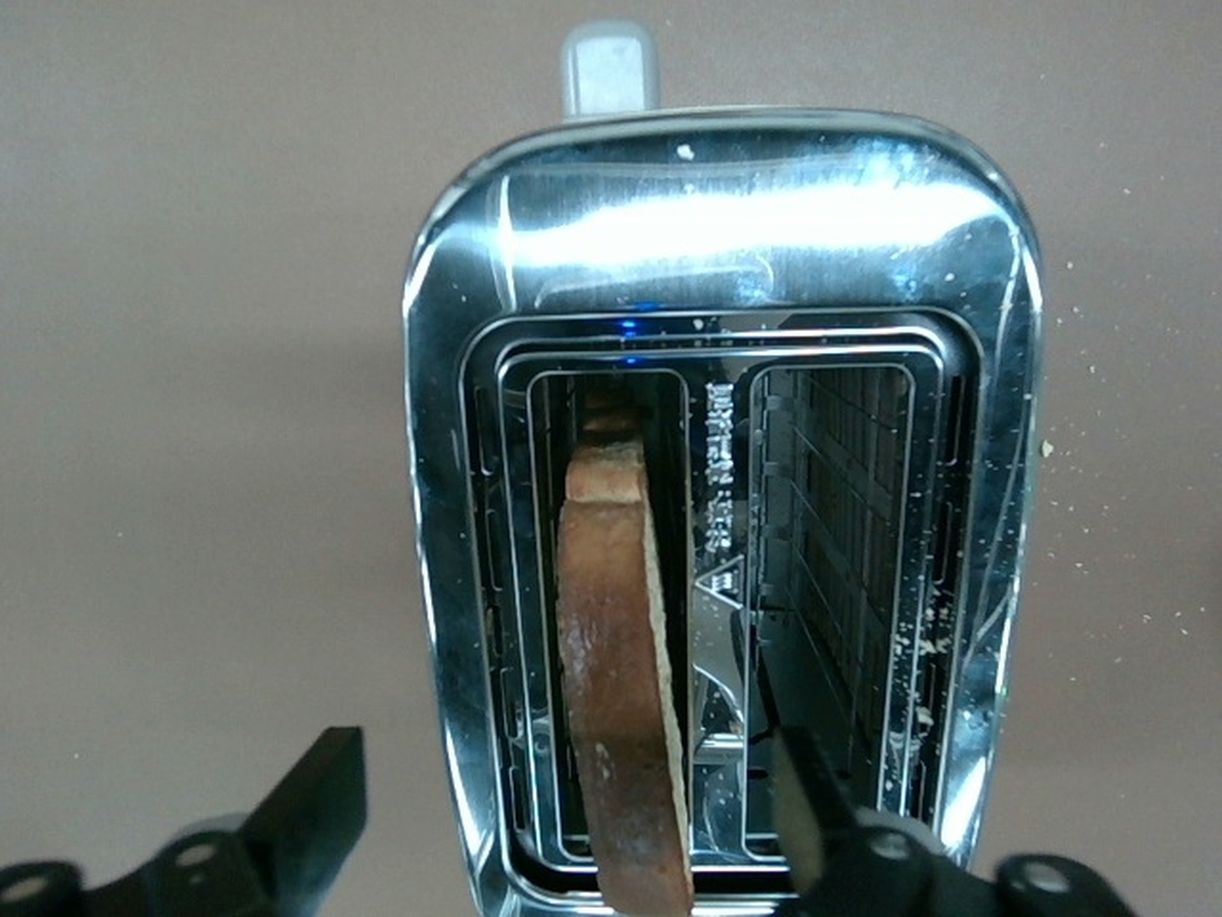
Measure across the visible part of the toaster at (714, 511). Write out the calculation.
True span ≈ 14.8 cm
Opposite edges: (415, 511), (1026, 511)
Apparent span = 1026 − 415 = 611 px
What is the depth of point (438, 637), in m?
0.191
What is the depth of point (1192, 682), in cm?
38.7
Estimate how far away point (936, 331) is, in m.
0.164
